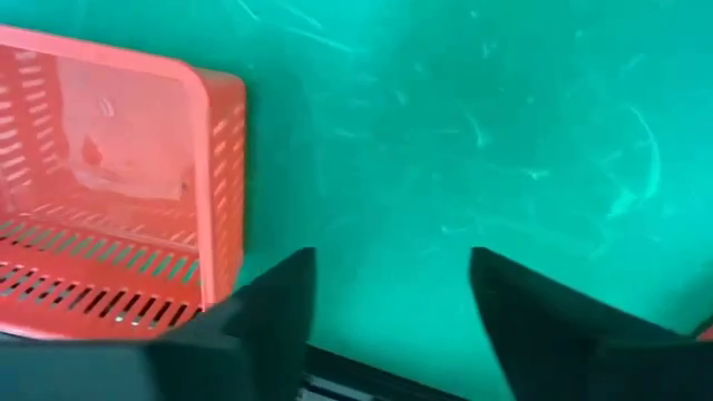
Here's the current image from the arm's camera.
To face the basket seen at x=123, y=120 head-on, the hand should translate 12cm to the left and 4cm up.
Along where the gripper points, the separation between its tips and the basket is 6cm.
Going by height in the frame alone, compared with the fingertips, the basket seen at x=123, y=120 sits higher.
